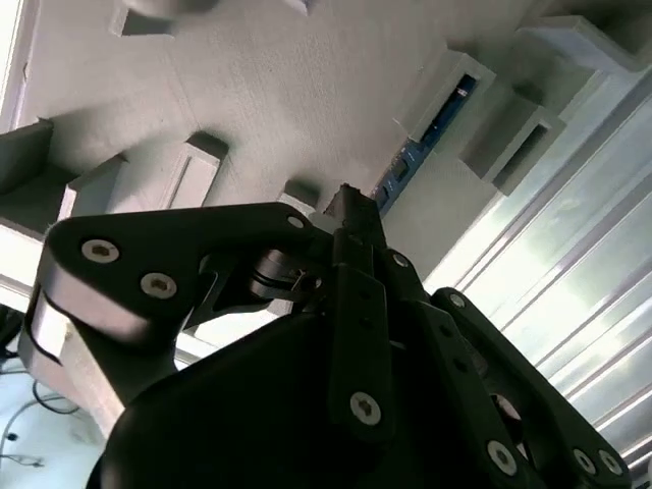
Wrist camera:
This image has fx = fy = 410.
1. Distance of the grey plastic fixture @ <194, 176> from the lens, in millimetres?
179 millimetres
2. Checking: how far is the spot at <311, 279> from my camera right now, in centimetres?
11.5 centimetres
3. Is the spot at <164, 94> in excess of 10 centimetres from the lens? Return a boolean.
true
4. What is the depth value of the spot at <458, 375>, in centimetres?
8.4 centimetres
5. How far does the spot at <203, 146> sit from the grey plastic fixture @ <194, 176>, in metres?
0.015 metres
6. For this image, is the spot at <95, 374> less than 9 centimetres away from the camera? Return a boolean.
true
